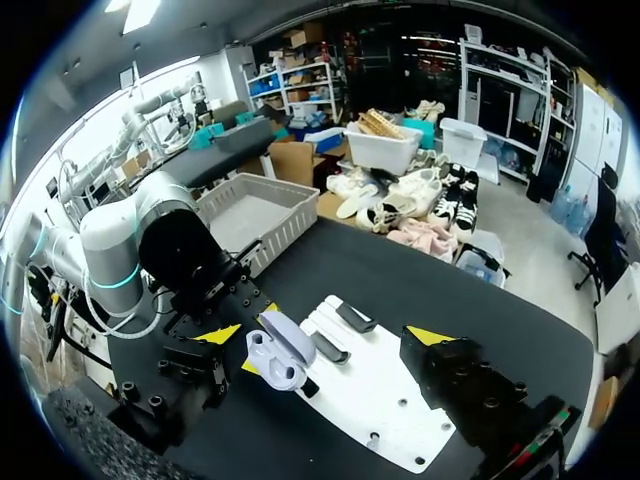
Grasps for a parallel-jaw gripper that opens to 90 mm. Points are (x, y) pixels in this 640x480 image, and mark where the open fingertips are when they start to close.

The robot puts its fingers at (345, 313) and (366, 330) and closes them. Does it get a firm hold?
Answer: No

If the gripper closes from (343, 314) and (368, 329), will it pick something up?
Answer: No

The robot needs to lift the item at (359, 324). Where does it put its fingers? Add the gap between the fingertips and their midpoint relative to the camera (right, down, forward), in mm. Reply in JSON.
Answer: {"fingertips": [[347, 333], [363, 312]], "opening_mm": 43, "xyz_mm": [48, 110, 310]}

